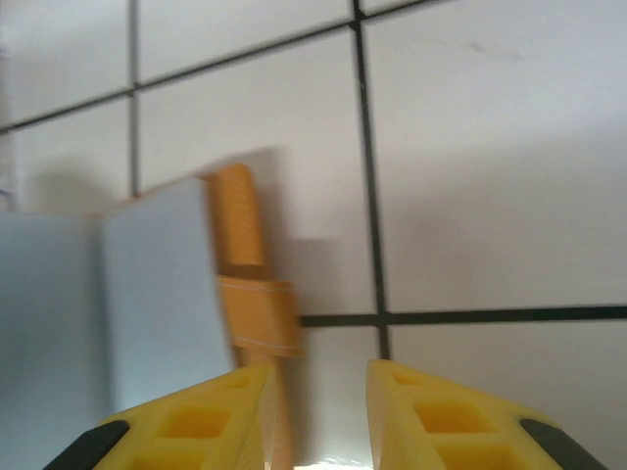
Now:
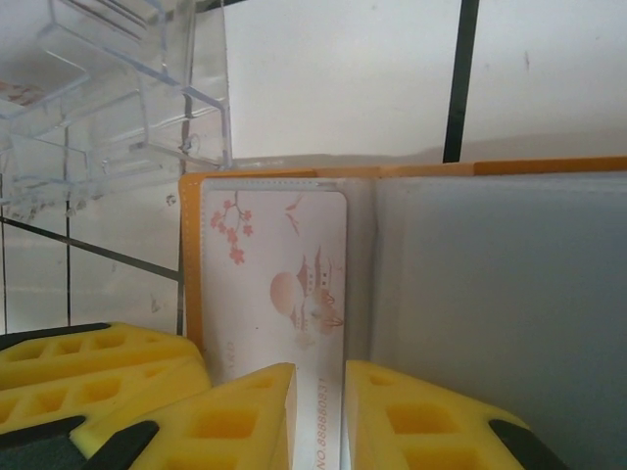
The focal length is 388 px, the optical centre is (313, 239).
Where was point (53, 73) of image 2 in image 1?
out of view
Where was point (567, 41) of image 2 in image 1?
[171, 140]
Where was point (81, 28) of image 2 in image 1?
out of view
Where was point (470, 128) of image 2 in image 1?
[140, 186]
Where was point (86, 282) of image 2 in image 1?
out of view
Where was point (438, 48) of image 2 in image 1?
[123, 148]
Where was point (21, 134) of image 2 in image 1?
out of view
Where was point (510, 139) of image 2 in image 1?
[157, 189]
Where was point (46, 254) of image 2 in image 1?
out of view
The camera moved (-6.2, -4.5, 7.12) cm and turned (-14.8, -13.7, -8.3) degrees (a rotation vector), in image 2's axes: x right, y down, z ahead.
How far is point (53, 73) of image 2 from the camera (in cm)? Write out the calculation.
Same point in image 1: out of view, so can't triangulate
Estimated depth ≈ 13.5 cm
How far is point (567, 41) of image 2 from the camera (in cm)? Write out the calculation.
Same point in image 1: (171, 140)
Lens distortion: small
Corrected for the turn = (171, 140) rotated by (14.8, 13.7, 8.3) degrees = (284, 17)
Disparity in x = 284 - 567 = -283 px
Pixels from centre = 284 - 313 = -29 px
Depth = (focal length * move right - pixels from centre * move ahead) / disparity = (388 * (-6.2) - (-29) * 7.12) / (-283) = (-2405.6 - (-206.48)) / (-283) = -2199.12 / (-283) = 7.8 cm
